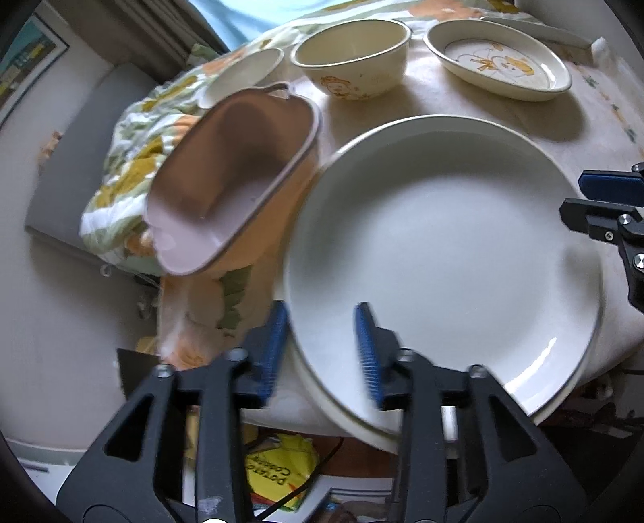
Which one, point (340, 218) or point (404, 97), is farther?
point (404, 97)

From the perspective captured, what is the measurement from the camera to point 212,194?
0.23 metres

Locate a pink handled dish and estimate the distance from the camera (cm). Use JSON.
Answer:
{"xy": [232, 173], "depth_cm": 22.6}

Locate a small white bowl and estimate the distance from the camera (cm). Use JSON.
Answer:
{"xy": [241, 73], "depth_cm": 23.4}

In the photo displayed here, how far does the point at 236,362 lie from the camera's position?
0.07 m

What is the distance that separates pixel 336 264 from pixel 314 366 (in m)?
0.06

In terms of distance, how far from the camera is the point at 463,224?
0.419ft

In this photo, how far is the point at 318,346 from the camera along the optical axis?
11.2 cm

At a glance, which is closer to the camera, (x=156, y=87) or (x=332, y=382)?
(x=332, y=382)

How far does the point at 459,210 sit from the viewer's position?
13.0cm

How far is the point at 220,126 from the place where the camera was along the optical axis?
19.7 cm

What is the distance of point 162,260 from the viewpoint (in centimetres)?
14.3

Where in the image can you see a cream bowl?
[354,55]

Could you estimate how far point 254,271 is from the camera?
0.612 ft

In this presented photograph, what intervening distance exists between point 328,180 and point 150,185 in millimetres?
171

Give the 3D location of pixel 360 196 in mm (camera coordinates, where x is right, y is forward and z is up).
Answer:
(23, 146, 39)

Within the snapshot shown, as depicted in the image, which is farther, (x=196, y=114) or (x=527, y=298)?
(x=196, y=114)

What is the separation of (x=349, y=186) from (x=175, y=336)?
0.20 metres

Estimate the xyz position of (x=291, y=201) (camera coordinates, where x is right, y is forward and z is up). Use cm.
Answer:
(-1.8, 14.4, 3.6)

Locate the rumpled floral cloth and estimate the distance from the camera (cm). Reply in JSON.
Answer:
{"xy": [128, 168], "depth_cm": 57.6}

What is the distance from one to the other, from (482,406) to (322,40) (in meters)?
0.31
